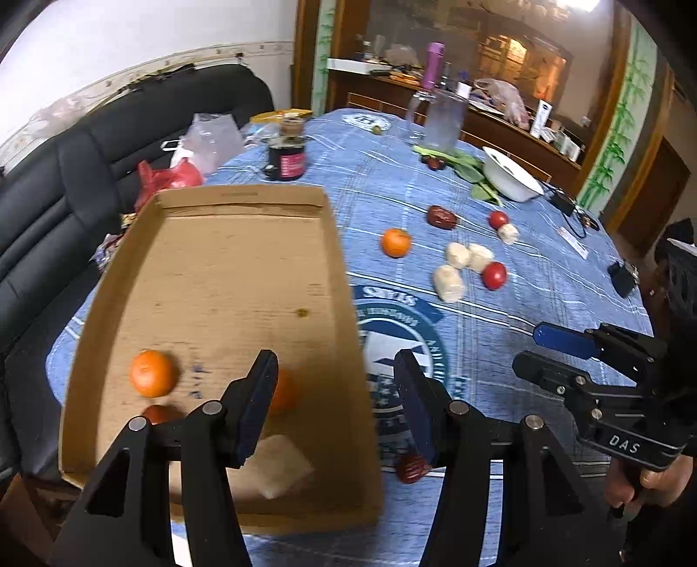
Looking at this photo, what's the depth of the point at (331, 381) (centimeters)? 18.5 centimeters
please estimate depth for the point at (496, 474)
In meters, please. 0.143 meters
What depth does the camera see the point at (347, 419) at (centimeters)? 16.8 centimeters
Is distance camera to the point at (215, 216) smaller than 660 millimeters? yes
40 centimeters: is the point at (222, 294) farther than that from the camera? no
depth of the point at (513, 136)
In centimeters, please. 73.0 centimeters
